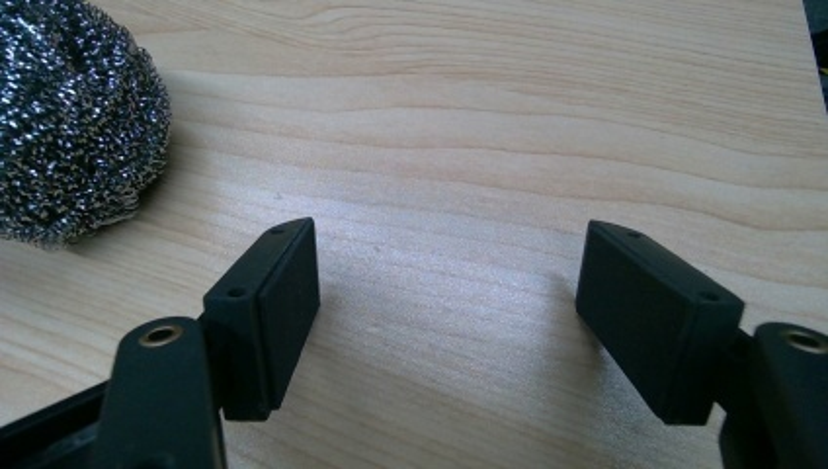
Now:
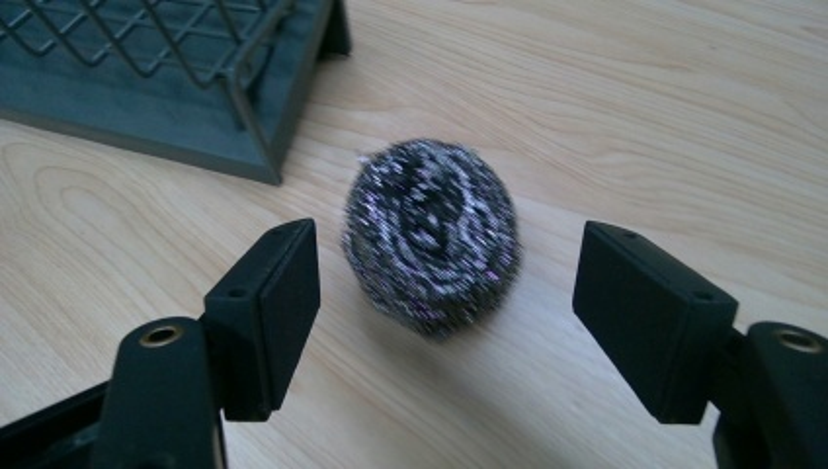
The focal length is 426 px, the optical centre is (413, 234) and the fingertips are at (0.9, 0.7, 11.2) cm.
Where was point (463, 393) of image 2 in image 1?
[115, 307]
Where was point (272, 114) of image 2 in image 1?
out of view
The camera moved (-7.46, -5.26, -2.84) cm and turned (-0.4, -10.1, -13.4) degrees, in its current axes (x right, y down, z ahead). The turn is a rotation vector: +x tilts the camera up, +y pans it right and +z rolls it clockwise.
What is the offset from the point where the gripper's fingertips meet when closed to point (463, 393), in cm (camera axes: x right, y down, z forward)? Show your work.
Match in image 1: (115, 307)
Lens distortion: small
Without the rotation = (115, 307) rotated by (0.4, 10.1, 13.4) degrees = (208, 241)
Shift in x = 208 - 463 = -255 px
Pixels from centre = 208 - 413 = -205 px
Depth = (focal length * move right - pixels from centre * move ahead) / shift = (426 * (-7.46) - (-205) * (-2.84)) / (-255) = (-3177.96 - 582.2) / (-255) = -3760.16 / (-255) = 14.7 cm
Right of the camera = (x - centre x) * depth / focal length = (463 - 413) * 14.7 / 426 = 1.7 cm
Down from the camera = (y - centre y) * depth / focal length = (393 - 234) * 14.7 / 426 = 5.5 cm
Offset = (right, down, depth) - fingertips = (1.7, 5.5, 14.7) - (0.9, 0.7, 11.2) = (0.8, 4.8, 3.5) cm
Would the fingertips close on that exact spot? no
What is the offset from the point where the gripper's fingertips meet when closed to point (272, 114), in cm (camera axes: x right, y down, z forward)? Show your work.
Match in image 1: out of view, so can't triangulate
Depth ≈ 18.3 cm
Right of the camera = (x - centre x) * depth / focal length = (272 - 413) * 18.3 / 426 = -6.1 cm
Down from the camera = (y - centre y) * depth / focal length = (114 - 234) * 18.3 / 426 = -5.2 cm
Offset = (right, down, depth) - fingertips = (-6.1, -5.2, 18.3) - (0.9, 0.7, 11.2) = (-7.0, -5.9, 7.1) cm
Would the fingertips close on that exact spot? no
